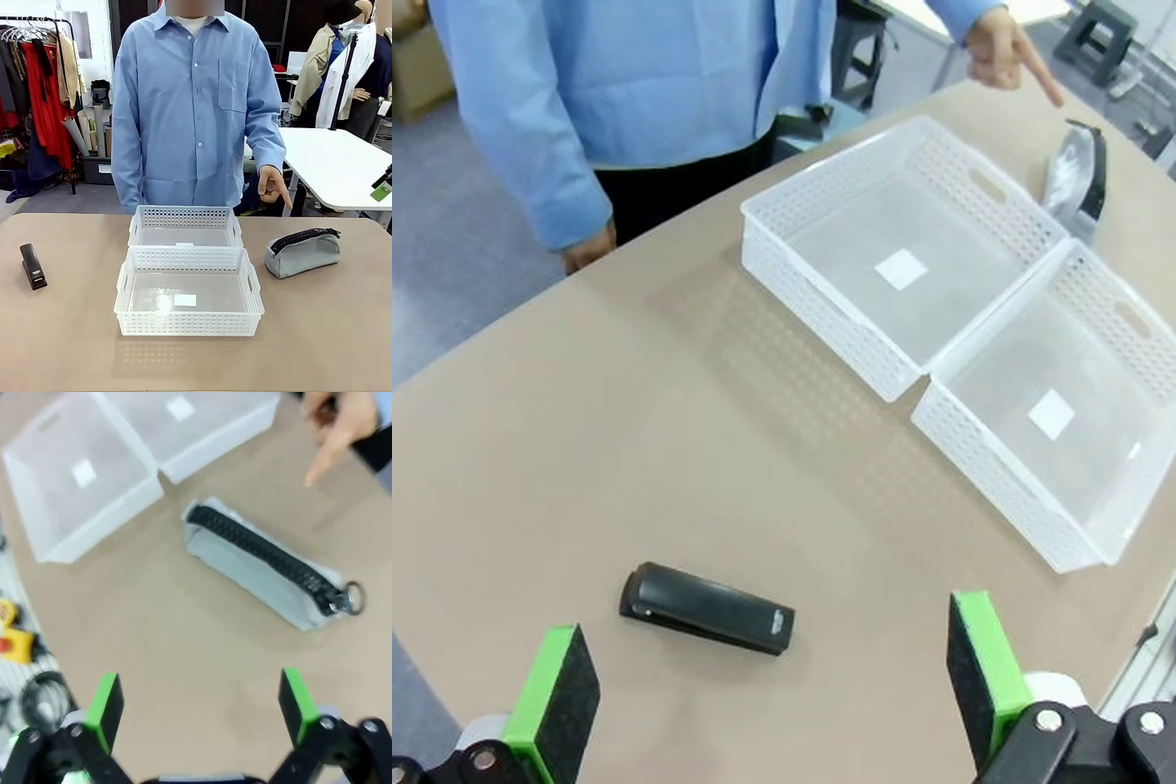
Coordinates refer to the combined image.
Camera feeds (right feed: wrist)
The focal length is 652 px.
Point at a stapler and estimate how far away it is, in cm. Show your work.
Location: (706, 606)
Opposite edges: (623, 585), (789, 629)
Size in pixels = √((789 - 623)² + (629 - 585)²) = 172 px
Real size ≈ 11.6 cm
Depth = focal length × real size / size in pixels = 652 × 11.6 / 172 = 44.0 cm
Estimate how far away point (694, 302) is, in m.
0.57
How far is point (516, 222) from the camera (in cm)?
173.9
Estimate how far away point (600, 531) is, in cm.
47.6
